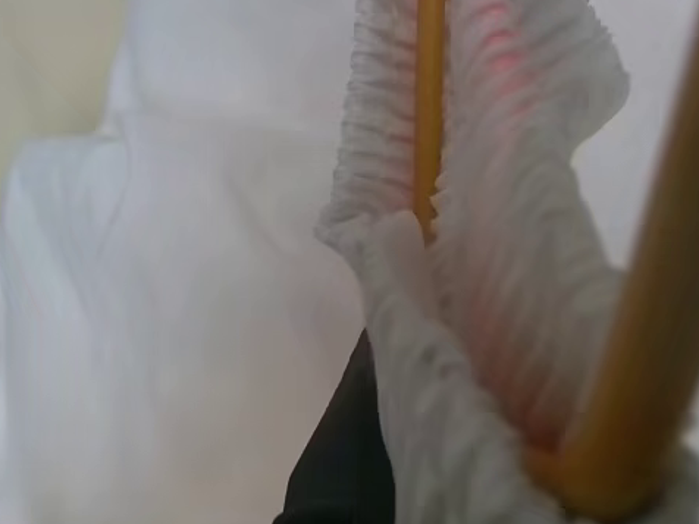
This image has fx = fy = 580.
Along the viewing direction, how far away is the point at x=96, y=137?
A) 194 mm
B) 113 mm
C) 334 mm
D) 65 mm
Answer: A
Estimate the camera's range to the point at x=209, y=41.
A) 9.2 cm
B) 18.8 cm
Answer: B
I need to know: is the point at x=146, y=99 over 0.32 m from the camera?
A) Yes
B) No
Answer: B
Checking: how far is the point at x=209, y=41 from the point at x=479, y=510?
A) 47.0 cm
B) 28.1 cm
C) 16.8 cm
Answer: C
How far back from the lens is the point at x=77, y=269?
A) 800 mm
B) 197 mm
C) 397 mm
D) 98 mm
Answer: B
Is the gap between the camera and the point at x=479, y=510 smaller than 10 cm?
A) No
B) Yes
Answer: B
